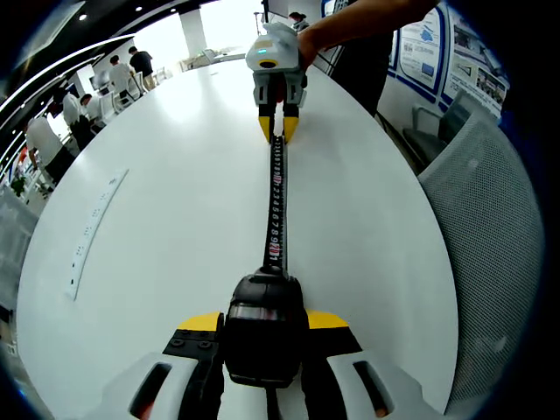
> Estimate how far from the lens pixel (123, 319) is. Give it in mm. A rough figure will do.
151 mm
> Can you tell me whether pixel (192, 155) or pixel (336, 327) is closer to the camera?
pixel (336, 327)
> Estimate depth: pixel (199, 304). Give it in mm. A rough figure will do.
165 mm
